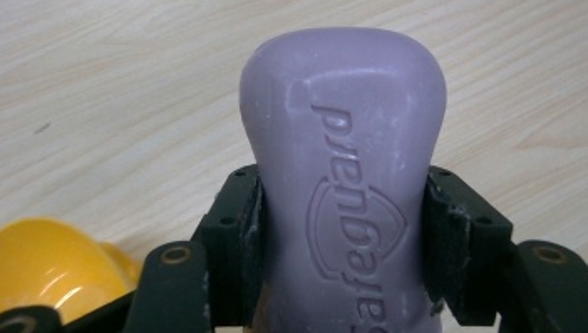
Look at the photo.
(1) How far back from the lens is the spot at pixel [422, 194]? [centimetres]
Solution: Roughly 8.8 centimetres.
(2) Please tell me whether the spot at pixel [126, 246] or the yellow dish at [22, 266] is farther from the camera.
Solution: That's the spot at pixel [126, 246].
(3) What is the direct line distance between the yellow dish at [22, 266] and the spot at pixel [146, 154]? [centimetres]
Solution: Best guess: 7.9 centimetres.
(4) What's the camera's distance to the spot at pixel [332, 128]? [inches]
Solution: Around 3.2 inches.
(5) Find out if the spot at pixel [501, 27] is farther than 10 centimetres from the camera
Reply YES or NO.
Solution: YES.
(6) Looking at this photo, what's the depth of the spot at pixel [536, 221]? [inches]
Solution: It's about 8.5 inches away.
